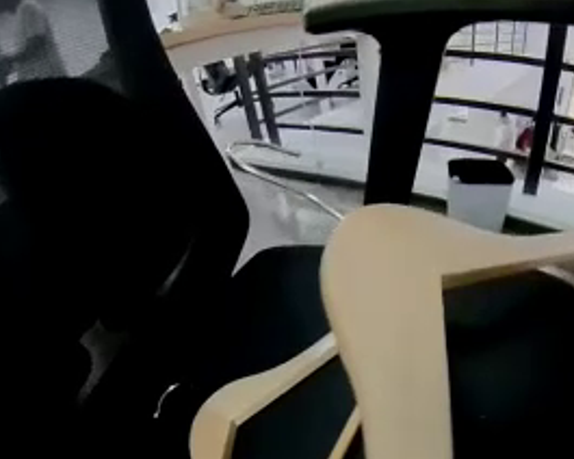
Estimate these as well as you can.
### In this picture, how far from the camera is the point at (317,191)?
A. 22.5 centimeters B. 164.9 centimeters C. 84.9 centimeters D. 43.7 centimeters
B.

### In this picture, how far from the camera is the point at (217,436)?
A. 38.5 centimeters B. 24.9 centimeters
B.

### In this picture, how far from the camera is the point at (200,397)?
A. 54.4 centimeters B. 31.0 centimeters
B.

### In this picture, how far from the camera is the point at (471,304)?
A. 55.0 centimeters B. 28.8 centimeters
B.

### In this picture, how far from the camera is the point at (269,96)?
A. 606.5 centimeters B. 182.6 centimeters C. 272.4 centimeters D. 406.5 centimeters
B.

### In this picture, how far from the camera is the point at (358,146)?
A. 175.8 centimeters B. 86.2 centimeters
A.

